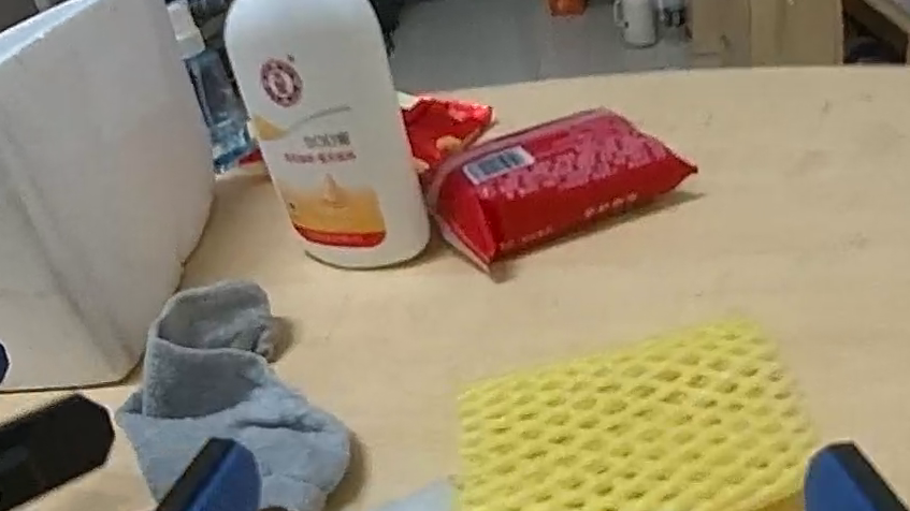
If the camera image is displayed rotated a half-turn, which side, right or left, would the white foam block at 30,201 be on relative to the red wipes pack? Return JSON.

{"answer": "right"}

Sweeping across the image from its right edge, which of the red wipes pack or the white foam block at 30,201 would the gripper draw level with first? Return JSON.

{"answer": "the red wipes pack"}

